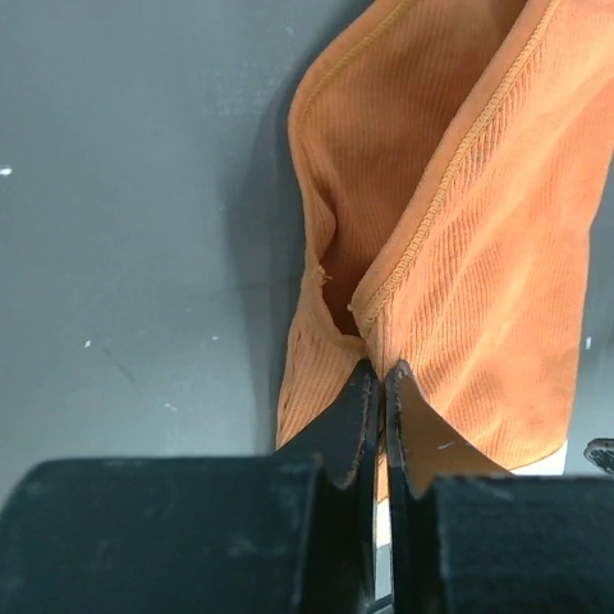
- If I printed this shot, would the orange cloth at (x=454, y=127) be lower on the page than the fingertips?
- no
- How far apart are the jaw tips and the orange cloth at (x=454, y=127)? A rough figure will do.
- roughly 7 cm
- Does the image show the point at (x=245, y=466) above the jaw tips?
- no
